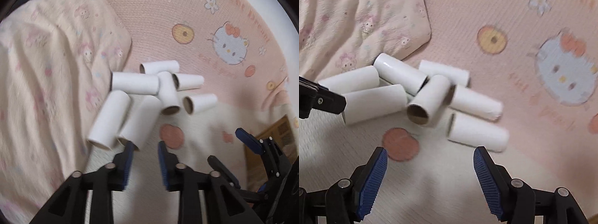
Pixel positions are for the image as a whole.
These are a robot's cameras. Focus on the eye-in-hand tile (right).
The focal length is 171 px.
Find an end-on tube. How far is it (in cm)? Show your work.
Pixel: (428, 103)
Opposite edges: (418, 91), (440, 107)
Span in the image = sqrt((440 - 418)^2 + (107 - 91)^2) = 27 px
True span ≈ 4.4 cm
Distance from the camera = focal length * true span / span in the image = 171 * 4.4 / 27 = 27.9 cm
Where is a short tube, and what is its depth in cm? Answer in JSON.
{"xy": [477, 134], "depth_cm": 25.6}
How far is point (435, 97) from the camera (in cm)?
27.6
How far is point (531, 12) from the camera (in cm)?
27.6
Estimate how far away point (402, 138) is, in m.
0.249
